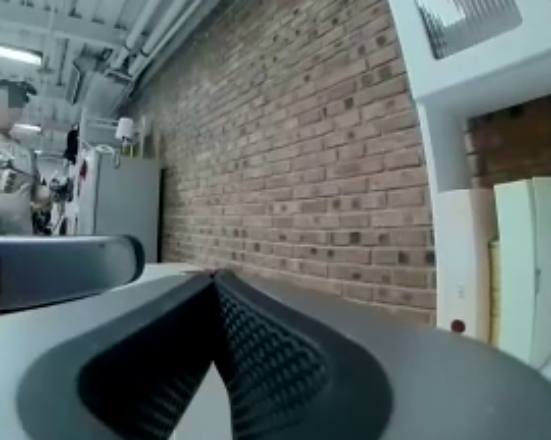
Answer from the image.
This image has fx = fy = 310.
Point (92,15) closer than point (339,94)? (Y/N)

N

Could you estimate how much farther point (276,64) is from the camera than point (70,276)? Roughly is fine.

1248mm

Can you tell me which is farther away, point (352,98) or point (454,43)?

point (352,98)

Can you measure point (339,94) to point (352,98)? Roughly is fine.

61mm

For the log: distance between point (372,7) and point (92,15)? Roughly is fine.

2725mm

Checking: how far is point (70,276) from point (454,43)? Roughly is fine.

697mm

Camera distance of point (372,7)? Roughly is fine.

950mm

